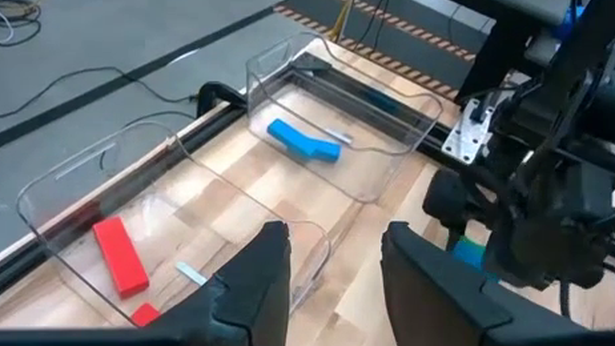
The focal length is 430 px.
lateral correction for the red block at <124, 262> (cm; use signs: + is right) = -19.0
tool-frame up/down offset to the red block at <124, 262> (cm; use signs: + is down) = +19.0
